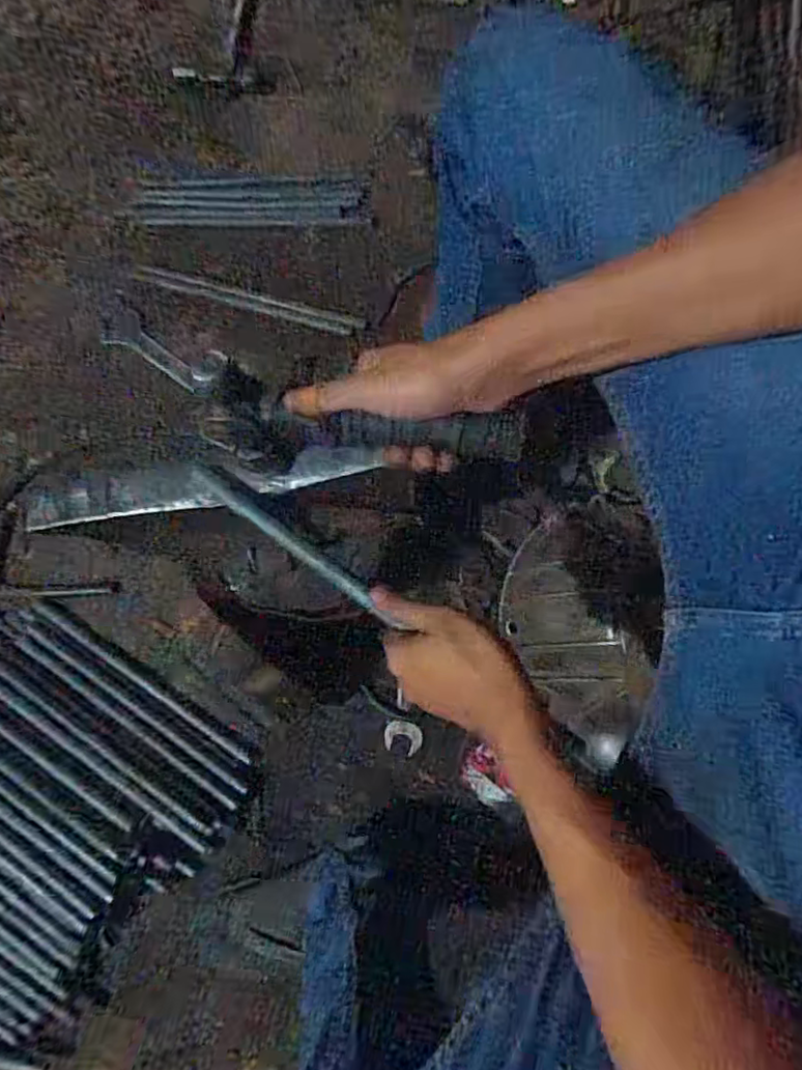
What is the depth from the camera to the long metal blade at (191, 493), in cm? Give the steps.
Edge pixels: (24, 504), (386, 457)
Physical size across the view ≈ 27.7 cm
Apparent size = sqrt((386 - 24)^2 + (504 - 457)^2) = 365 px
Focal length ≈ 650 px
Distance = focal length * physical size / apparent size = 650 * 27.7 / 365 = 49.3 cm
